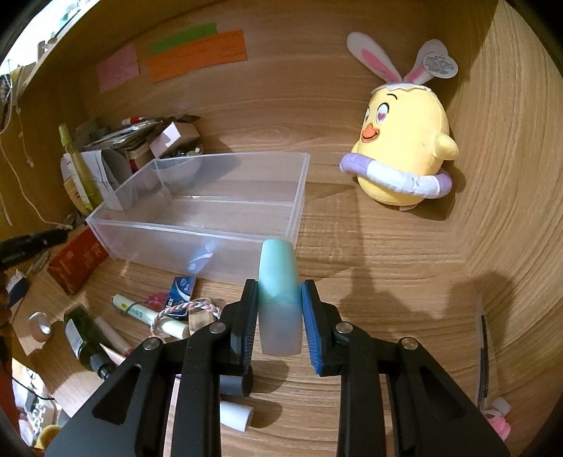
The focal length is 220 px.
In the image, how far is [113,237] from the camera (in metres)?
0.207

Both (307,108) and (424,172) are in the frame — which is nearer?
(424,172)

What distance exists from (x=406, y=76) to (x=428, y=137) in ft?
0.386

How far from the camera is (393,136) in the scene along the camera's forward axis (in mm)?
207

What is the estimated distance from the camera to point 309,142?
1.213ft

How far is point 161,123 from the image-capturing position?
31.7 cm

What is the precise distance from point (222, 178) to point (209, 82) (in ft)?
0.654

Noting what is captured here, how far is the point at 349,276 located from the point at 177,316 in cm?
17.3

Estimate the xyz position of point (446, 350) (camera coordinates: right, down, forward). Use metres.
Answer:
(0.153, 0.106, 0.130)

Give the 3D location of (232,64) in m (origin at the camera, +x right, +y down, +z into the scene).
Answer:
(-0.077, -0.294, 0.287)

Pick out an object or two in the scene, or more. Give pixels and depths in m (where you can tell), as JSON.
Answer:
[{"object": "mint-green capsule-shaped tube", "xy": [280, 299], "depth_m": 0.101}, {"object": "clear plastic bin", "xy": [197, 225]}]

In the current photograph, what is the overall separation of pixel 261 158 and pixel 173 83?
0.271 meters

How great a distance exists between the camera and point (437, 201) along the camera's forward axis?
284 mm

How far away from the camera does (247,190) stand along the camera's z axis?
0.316 metres

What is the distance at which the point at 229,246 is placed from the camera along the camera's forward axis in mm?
165

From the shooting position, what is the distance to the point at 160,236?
7.06 inches

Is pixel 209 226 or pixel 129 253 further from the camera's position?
pixel 209 226

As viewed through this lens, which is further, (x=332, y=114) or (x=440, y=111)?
(x=332, y=114)
